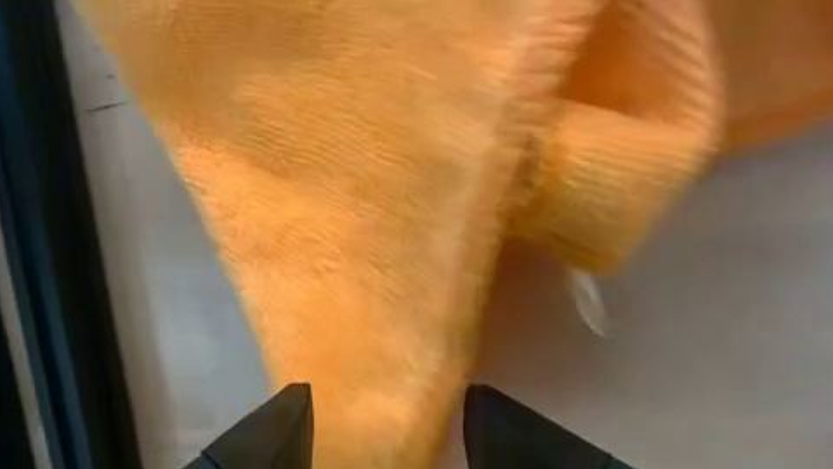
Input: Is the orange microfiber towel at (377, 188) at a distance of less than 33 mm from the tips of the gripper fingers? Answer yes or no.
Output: no
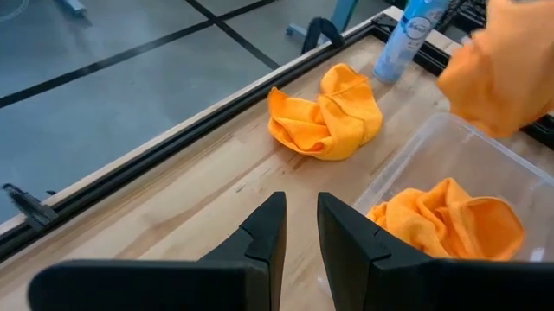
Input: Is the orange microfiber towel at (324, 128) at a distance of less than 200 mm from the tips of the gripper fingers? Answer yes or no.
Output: no
